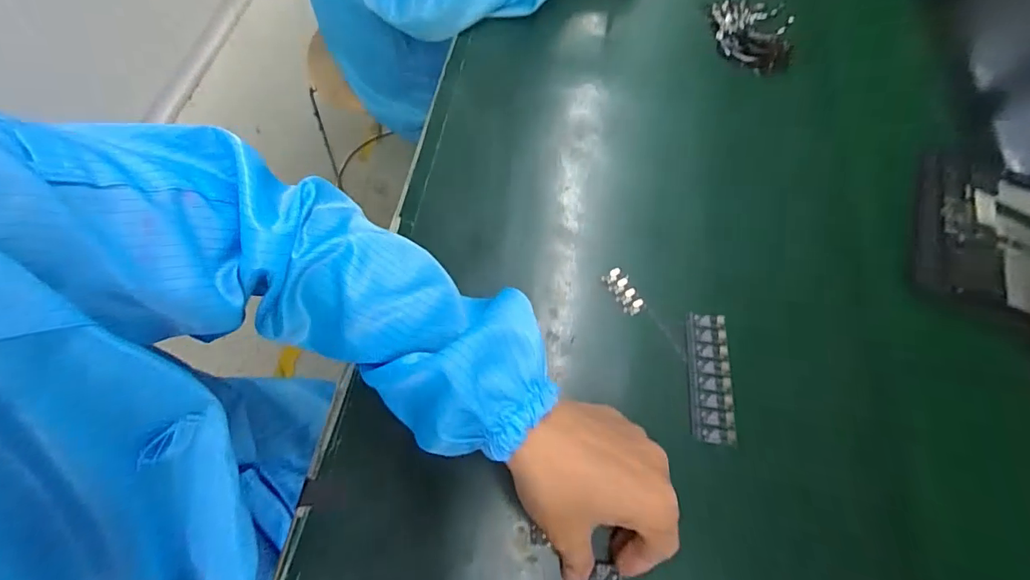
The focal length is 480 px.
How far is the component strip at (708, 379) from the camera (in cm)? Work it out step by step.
Edge pixels: (706, 315), (714, 446)
Real span ≈ 9.6 cm
Apparent span = √((714 - 706)² + (446 - 315)²) = 131 px
Depth = focal length × real span / apparent span = 480 × 9.6 / 131 = 35.2 cm
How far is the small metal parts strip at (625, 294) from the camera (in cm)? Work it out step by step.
Edge pixels: (609, 270), (638, 315)
Real span ≈ 4.3 cm
Apparent span = √((638 - 609)² + (315 - 270)²) = 54 px
Depth = focal length × real span / apparent span = 480 × 4.3 / 54 = 38.2 cm
